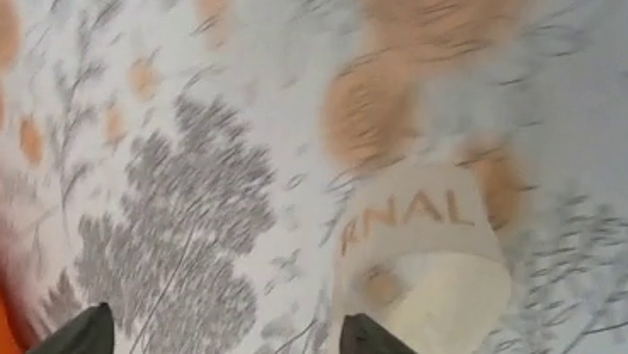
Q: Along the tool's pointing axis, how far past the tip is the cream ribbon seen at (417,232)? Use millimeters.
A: 35
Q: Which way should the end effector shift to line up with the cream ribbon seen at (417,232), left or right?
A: right
